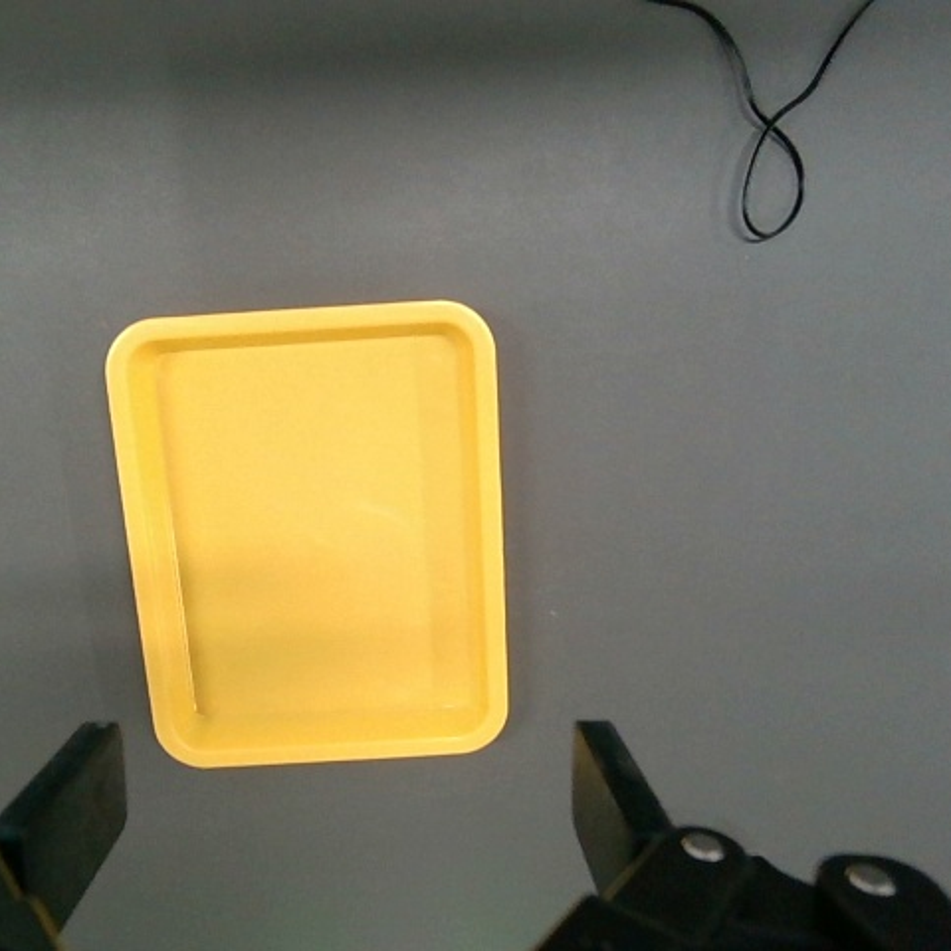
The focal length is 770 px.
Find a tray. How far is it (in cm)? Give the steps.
Pixel: (310, 476)
Endpoints: (297, 309), (325, 760)
Apparent size = √((325 − 297)² + (760 − 309)²) = 452 px
Actual size ≈ 33.1 cm
Distance from the camera = focal length × actual size / apparent size = 770 × 33.1 / 452 = 56.4 cm
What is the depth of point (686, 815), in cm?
61.2
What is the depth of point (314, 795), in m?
0.613
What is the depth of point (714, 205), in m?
0.522
